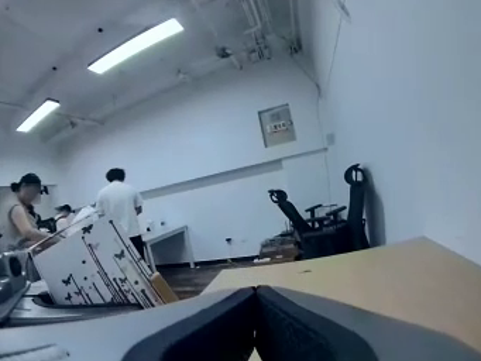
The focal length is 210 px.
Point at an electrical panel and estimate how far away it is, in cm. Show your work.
Pixel: (277, 124)
Opposite edges: (273, 108), (281, 144)
Apparent size = √((281 − 273)² + (144 − 108)²) = 37 px
Actual size ≈ 50.5 cm
Distance = focal length × actual size ÷ apparent size = 210 × 50.5 ÷ 37 = 286.6 cm
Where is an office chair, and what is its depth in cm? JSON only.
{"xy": [358, 213], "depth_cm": 145.6}
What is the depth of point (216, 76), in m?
2.936
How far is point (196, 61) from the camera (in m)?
2.663
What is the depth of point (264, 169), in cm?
293.7
